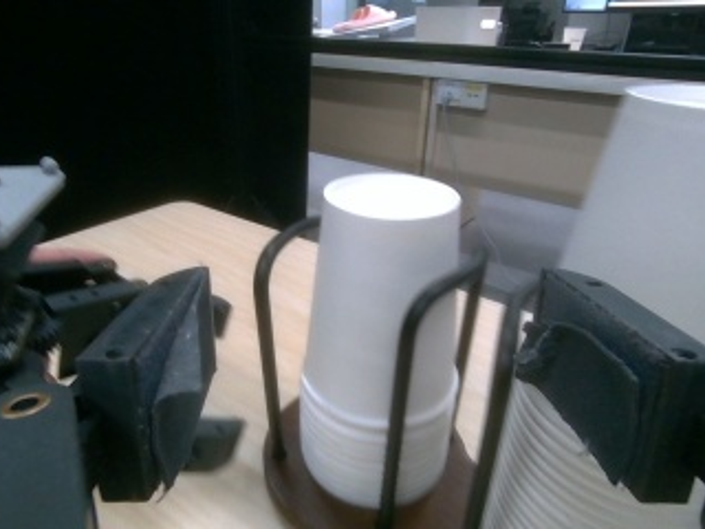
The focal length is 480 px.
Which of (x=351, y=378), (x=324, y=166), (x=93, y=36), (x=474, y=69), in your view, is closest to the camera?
(x=351, y=378)

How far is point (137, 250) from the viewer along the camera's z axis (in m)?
0.475

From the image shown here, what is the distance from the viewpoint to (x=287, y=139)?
1.394m

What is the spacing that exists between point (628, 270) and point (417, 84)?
1591mm

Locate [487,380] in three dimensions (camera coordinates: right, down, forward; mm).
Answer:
(88, 75, 317)

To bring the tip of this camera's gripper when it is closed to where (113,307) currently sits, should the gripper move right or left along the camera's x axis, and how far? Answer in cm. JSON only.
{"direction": "left", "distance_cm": 11.0}

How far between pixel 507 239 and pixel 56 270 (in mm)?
2018

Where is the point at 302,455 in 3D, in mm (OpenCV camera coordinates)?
(-26, 98, 245)

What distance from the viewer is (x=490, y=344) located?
0.351 m

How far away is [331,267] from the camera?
193mm

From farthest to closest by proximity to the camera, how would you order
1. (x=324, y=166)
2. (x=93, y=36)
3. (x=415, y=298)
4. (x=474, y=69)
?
(x=324, y=166)
(x=474, y=69)
(x=93, y=36)
(x=415, y=298)

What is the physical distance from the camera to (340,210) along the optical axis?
0.184 m

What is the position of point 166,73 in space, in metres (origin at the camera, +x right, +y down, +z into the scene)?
(-0.395, -0.404, 0.992)

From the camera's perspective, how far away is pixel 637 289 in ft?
0.431

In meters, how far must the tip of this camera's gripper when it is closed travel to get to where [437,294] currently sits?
0.062

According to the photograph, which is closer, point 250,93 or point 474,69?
point 250,93

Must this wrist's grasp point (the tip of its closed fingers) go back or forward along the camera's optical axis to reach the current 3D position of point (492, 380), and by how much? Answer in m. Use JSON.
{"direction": "forward", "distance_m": 0.040}

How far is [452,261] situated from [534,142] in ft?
4.772

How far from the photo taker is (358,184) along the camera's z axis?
21.5 cm

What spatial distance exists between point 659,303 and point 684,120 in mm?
46

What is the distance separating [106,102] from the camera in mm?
895

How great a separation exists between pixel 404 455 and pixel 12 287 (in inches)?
6.56

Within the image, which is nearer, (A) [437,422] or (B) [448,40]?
(A) [437,422]

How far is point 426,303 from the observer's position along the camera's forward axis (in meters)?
0.168

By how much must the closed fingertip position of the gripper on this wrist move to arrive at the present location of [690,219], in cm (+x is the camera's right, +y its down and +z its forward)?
(7.9, -1.8, 0.8)

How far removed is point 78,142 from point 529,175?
4.172 ft

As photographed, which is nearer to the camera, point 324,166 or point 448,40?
point 448,40
